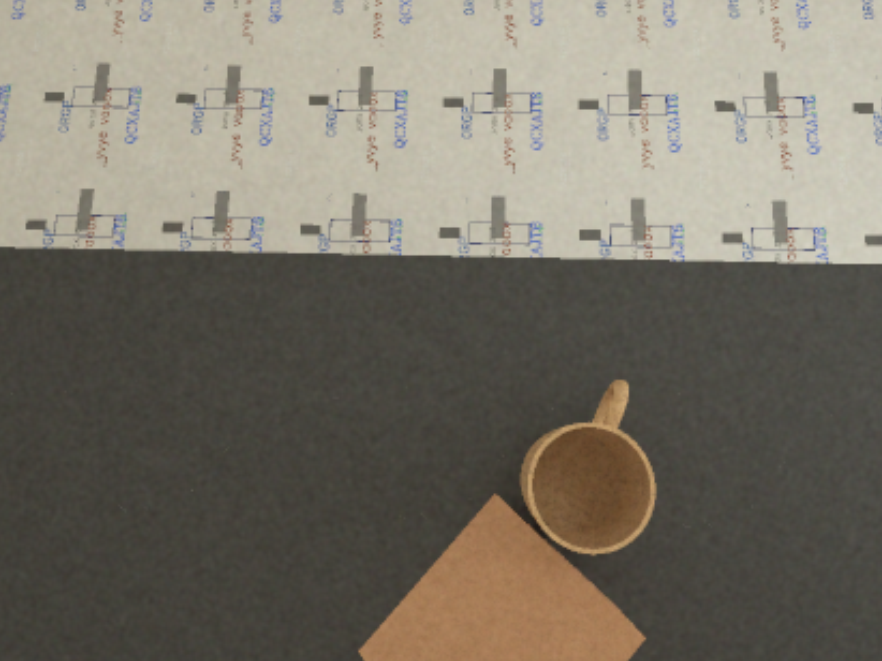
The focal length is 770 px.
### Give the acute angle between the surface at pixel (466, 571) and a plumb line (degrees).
49

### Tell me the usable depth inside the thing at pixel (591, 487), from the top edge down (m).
0.08

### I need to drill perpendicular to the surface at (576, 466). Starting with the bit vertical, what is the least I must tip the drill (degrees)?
0

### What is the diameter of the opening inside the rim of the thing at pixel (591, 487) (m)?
0.07

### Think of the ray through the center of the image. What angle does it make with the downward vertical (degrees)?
8

